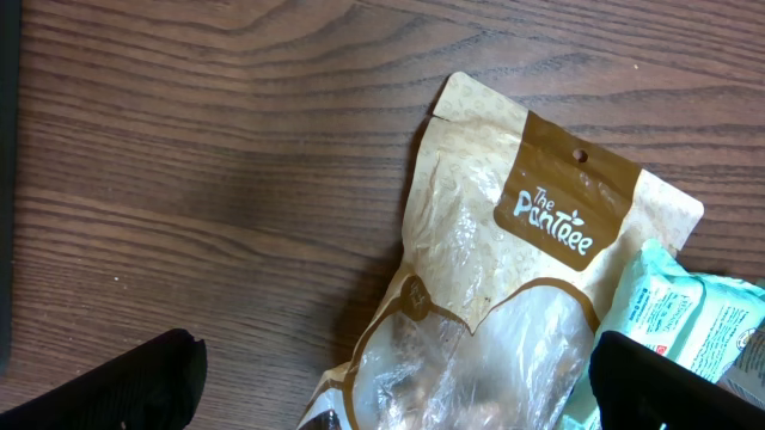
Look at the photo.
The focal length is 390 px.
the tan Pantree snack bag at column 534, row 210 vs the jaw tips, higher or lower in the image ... higher
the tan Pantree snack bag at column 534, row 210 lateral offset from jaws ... 7.1 cm right
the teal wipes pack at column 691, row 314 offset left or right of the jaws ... 14.6 cm right
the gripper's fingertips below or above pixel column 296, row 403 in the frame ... above
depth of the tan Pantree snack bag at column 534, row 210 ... 18.2 cm
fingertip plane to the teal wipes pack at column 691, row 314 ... 7.3 cm
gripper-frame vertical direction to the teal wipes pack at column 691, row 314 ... down
